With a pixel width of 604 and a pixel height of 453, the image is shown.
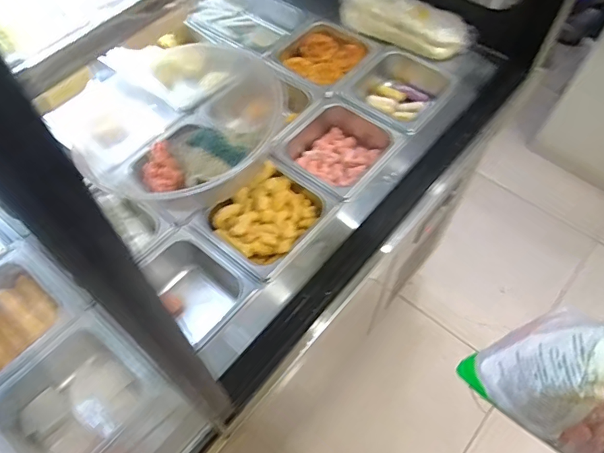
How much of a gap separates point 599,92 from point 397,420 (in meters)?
1.170

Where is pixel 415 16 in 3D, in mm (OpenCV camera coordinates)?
(207, -383, 863)

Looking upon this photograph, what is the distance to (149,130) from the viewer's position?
2.563 feet

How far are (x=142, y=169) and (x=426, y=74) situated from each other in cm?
54.1

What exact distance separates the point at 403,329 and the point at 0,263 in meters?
1.091

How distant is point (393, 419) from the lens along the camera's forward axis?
130.7 cm

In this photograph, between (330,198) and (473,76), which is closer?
(330,198)

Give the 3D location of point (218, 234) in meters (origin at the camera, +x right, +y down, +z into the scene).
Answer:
(-0.122, 0.012, 0.657)

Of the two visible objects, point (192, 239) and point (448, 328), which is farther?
point (448, 328)

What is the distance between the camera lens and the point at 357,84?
0.917 m

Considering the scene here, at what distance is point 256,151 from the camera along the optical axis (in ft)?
2.204

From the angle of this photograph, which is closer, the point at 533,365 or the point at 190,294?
the point at 533,365

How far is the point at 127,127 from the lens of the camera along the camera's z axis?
2.553 ft

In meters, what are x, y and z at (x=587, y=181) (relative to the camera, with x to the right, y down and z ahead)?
(1.023, -0.158, 1.676)

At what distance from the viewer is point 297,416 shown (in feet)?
4.118

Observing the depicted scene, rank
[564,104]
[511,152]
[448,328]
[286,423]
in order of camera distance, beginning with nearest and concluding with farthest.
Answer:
1. [286,423]
2. [448,328]
3. [564,104]
4. [511,152]

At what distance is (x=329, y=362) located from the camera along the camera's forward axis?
1.343m

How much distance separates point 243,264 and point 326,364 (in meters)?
0.810

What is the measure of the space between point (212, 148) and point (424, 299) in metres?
0.944

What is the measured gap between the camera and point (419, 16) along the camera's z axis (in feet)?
2.836

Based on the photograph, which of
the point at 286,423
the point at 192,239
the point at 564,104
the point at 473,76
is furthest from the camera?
the point at 564,104

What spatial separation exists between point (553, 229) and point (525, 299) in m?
0.296

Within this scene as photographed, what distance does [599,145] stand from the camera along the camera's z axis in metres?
1.584
